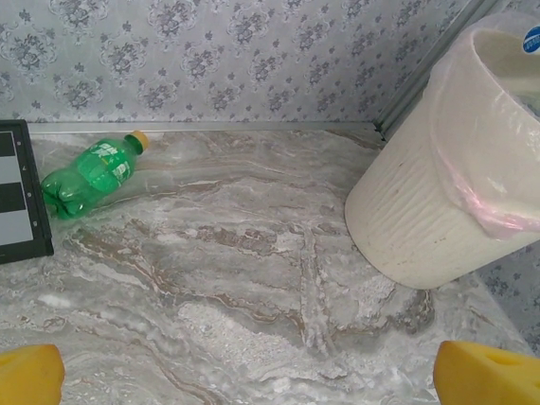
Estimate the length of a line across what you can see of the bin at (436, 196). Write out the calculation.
True span ≈ 32.5 cm
Opposite edges: (442, 57), (442, 284)
Apparent span = 284 − 57 = 227 px
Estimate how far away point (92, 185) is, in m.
0.44
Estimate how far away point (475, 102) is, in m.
0.39
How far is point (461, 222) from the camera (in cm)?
45.1
